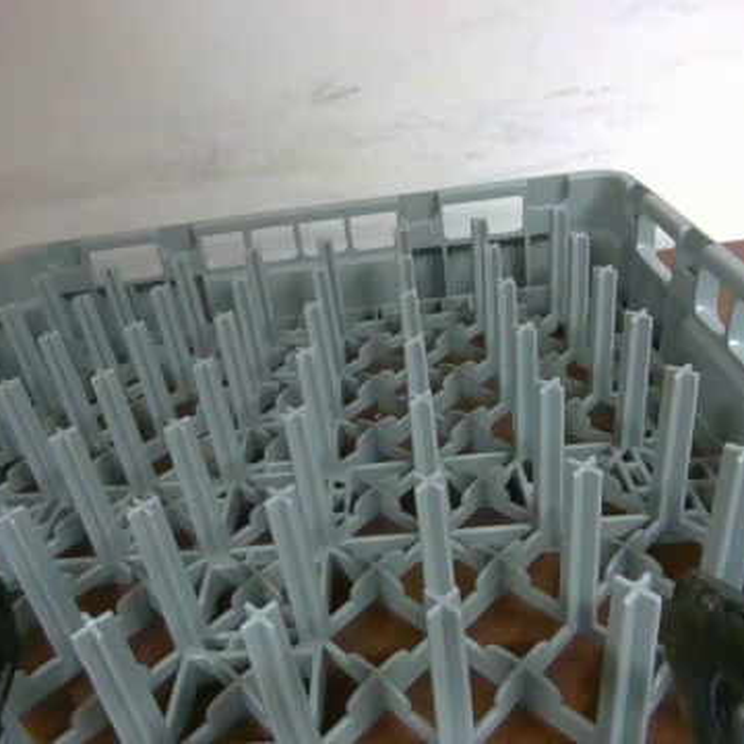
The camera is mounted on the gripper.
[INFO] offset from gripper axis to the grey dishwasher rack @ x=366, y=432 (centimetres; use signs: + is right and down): (1, 13)
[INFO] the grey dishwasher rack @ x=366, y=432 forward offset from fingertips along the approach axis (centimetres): 27
